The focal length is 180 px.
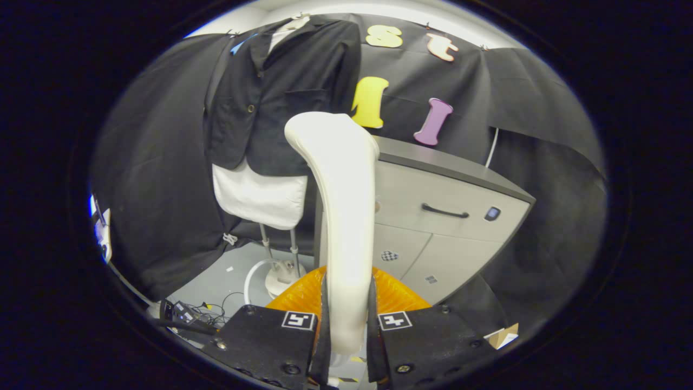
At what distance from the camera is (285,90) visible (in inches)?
12.71

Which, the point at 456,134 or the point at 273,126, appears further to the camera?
the point at 456,134

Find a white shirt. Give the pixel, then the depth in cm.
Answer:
(260, 197), 45.9 cm

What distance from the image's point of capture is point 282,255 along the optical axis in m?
1.396

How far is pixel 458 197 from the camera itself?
1.078ft

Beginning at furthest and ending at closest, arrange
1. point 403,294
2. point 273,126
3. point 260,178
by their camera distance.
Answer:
point 260,178 > point 273,126 > point 403,294

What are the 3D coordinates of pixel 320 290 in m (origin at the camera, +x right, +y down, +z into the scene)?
(-0.020, 0.065, 0.099)

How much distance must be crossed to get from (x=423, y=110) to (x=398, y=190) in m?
0.663

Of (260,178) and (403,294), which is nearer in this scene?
(403,294)

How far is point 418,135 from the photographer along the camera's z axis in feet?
2.550

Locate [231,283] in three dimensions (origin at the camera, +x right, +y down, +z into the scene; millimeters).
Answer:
(-950, 739, 1023)

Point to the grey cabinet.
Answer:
(449, 216)

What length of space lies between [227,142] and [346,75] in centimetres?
39.0

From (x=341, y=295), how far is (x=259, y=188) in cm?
44.1

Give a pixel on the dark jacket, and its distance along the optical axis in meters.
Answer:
(282,91), 0.325 meters

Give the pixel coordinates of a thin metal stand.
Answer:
[296,266]

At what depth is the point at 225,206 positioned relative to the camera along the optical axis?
1.638ft

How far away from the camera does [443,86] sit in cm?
62.0

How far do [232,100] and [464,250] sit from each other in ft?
2.677

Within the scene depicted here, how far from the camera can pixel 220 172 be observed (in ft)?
1.451

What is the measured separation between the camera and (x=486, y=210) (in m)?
0.335

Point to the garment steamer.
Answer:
[341, 216]
